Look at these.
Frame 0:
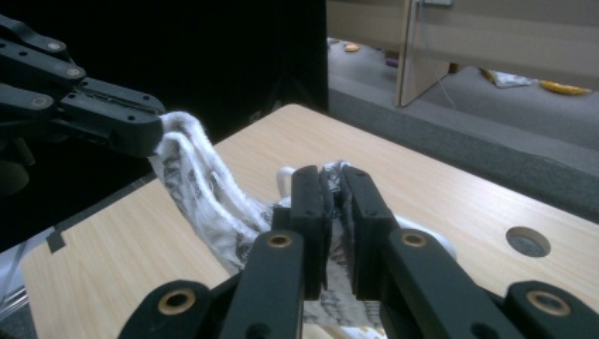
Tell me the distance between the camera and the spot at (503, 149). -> 1.45 metres
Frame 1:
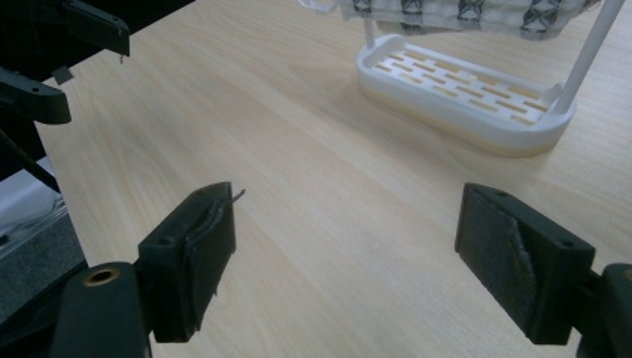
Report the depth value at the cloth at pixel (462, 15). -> 0.18 metres
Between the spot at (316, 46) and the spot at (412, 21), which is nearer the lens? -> The spot at (412, 21)
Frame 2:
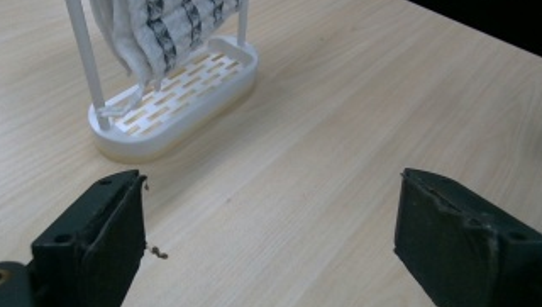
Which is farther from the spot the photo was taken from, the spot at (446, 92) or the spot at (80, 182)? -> The spot at (446, 92)
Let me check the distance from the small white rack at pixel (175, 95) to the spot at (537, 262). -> 0.28 metres
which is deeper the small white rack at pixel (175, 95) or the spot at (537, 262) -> The small white rack at pixel (175, 95)
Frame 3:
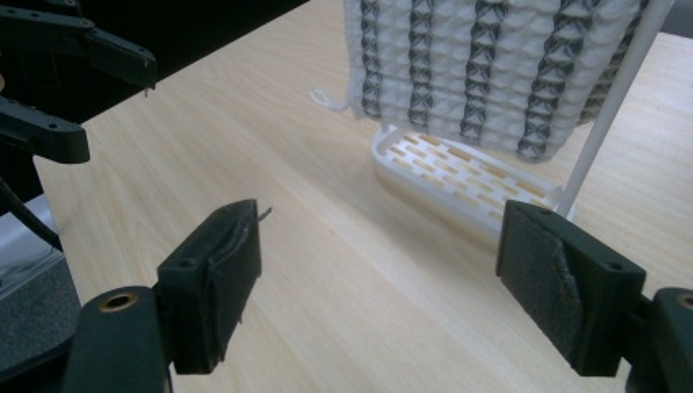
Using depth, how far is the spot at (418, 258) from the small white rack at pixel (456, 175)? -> 0.08 metres
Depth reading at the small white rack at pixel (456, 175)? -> 0.29 metres
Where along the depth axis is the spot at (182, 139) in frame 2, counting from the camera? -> 0.29 metres
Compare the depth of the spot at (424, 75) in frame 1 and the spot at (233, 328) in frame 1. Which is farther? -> The spot at (424, 75) in frame 1
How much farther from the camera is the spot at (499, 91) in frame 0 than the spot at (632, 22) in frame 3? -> 1.70 metres
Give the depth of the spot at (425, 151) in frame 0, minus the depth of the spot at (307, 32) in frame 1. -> 1.13 metres
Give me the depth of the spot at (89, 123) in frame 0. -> 0.13 metres
